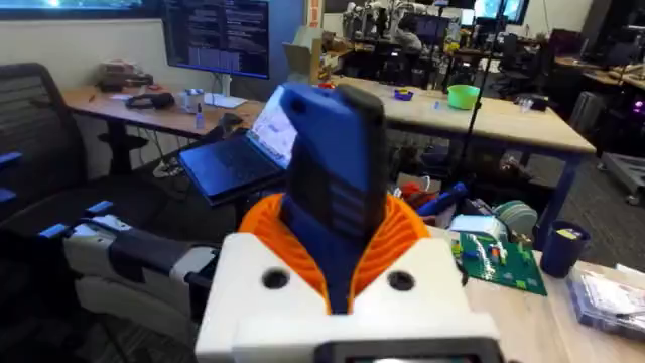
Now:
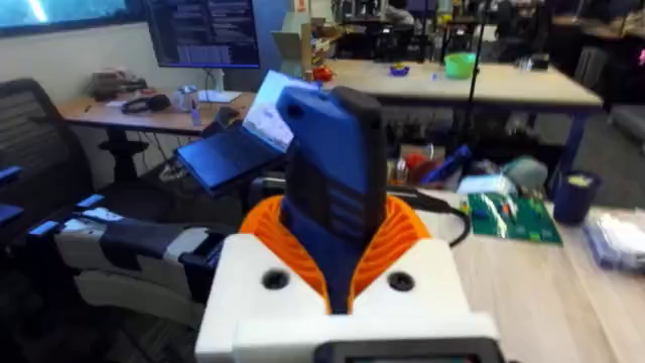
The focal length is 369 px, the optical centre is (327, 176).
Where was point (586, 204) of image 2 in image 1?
[572, 258]
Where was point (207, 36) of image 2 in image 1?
[219, 42]
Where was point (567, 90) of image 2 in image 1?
[562, 133]
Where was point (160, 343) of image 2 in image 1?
[136, 342]
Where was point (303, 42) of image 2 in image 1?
[313, 57]
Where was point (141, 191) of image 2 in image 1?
[137, 188]
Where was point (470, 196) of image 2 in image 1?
[461, 234]
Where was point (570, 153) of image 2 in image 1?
[560, 197]
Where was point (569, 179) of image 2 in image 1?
[558, 231]
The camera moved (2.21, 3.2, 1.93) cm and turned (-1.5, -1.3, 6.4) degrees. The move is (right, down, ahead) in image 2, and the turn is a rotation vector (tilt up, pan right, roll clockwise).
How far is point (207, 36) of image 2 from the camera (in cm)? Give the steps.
Match in image 1: (219, 42)
Lens distortion: small
Without the rotation = (219, 42) rotated by (1.5, 1.3, -6.4) degrees = (212, 44)
Parallax in y = 44 - 36 = 8 px, too small to triangulate
Depth by eye ~ 183.7 cm
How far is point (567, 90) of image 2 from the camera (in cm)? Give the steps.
Match in image 1: (562, 133)
Lens distortion: small
Without the rotation = (562, 133) rotated by (1.5, 1.3, -6.4) degrees = (568, 96)
Parallax in y = 96 - 90 = 6 px, too small to triangulate
Depth by eye ~ 203.1 cm
